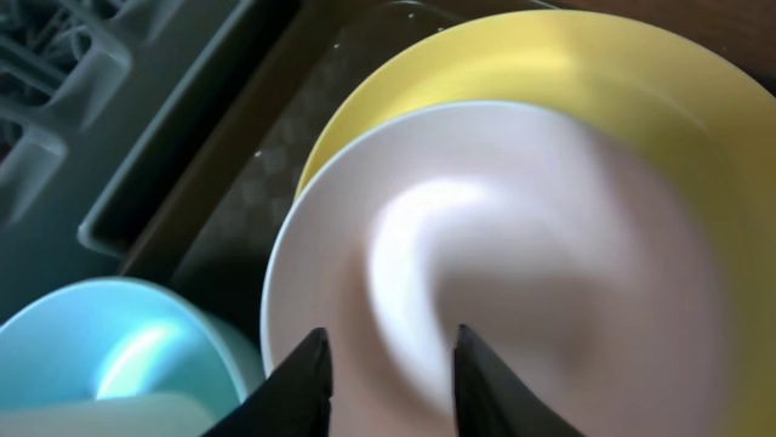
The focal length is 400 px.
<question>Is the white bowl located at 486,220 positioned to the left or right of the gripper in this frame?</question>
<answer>Right.</answer>
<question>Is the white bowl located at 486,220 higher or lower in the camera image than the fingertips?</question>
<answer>Higher.</answer>
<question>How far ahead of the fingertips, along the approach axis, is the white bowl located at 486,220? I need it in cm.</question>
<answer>6.1 centimeters.</answer>
